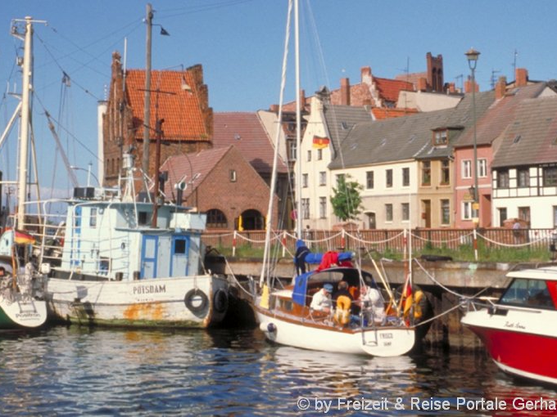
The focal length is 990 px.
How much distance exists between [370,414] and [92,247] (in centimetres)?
1959

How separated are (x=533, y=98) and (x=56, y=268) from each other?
132 ft

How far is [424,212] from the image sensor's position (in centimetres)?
6737

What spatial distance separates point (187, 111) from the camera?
2987 inches

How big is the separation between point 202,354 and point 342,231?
1047 centimetres

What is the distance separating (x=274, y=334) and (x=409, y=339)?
4639mm

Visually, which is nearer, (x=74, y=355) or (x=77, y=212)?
(x=74, y=355)

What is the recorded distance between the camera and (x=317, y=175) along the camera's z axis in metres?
76.1

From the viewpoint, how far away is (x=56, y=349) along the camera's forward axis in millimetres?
28078

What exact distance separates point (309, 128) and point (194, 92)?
9351 mm

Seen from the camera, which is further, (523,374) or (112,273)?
(112,273)

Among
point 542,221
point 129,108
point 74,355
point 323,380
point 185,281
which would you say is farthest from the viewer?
point 129,108

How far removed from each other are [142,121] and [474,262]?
47726mm

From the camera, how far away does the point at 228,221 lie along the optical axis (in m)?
63.1

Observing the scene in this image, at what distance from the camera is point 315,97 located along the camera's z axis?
7576 centimetres

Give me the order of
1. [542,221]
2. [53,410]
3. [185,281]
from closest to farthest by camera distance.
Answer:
[53,410], [185,281], [542,221]

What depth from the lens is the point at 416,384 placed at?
875 inches

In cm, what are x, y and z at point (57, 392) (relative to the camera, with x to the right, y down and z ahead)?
(-477, 401, 2116)

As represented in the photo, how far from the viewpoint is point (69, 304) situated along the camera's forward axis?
34.1 meters

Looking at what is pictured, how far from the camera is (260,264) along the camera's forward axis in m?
37.5

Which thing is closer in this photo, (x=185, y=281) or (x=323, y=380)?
(x=323, y=380)

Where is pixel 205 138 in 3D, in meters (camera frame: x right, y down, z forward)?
(-5.53, -5.29, 74.67)

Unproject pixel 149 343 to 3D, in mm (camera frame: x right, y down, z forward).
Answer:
(-3855, 4060, 29452)
